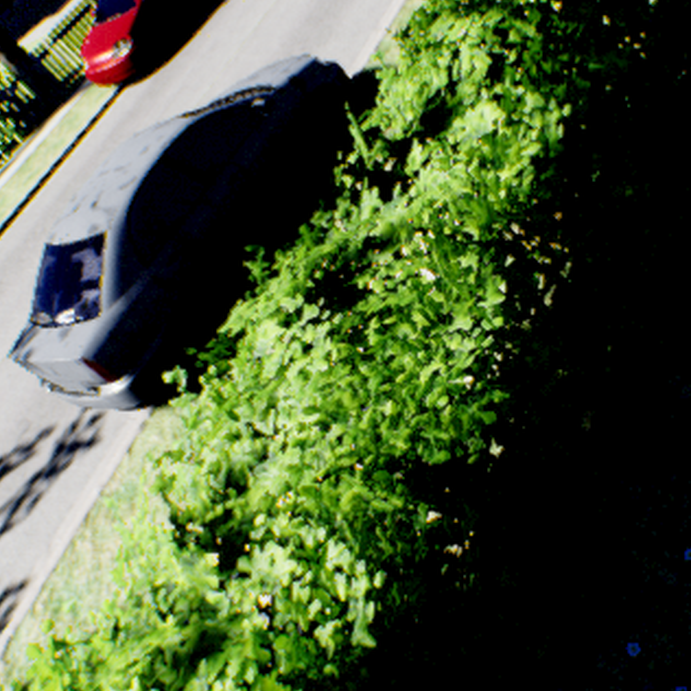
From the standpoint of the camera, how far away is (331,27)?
11437 millimetres

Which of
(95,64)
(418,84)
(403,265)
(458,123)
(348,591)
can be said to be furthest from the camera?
(95,64)

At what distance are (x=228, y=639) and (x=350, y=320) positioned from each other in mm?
1346

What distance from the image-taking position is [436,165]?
11.4 ft

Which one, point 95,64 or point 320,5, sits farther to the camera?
point 95,64

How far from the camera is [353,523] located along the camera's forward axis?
8.23 feet

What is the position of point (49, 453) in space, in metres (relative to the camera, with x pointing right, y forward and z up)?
(-3.20, 8.28, -1.19)

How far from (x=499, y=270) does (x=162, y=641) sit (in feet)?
6.57

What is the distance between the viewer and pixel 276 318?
3242 millimetres

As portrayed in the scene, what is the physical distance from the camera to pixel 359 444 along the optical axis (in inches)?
109

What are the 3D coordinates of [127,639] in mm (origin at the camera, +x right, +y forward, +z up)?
(-803, 2818, -1118)

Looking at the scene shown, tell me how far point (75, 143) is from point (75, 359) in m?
11.1

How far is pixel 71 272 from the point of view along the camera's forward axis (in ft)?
22.9

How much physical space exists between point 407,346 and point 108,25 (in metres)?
16.1

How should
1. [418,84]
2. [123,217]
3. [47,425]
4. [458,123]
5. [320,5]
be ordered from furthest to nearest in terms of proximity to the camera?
[320,5] > [47,425] > [123,217] > [418,84] > [458,123]

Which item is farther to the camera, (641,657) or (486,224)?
(641,657)

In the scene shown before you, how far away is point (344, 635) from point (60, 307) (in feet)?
18.2

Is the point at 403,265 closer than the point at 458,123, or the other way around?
the point at 403,265

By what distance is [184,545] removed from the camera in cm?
297

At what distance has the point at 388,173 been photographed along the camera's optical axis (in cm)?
368

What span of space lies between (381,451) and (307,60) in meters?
6.73

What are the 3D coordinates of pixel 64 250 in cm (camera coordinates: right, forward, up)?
(-265, 717, 93)

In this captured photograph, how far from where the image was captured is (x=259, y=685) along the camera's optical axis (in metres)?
2.13
